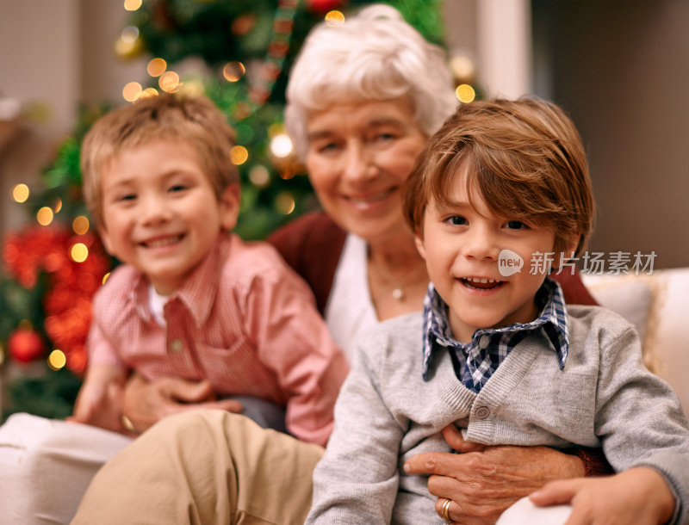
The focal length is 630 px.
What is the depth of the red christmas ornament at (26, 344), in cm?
236.5
